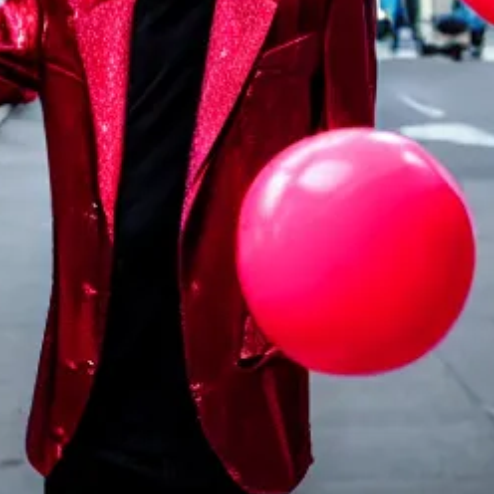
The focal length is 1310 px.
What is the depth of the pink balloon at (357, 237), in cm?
155.7
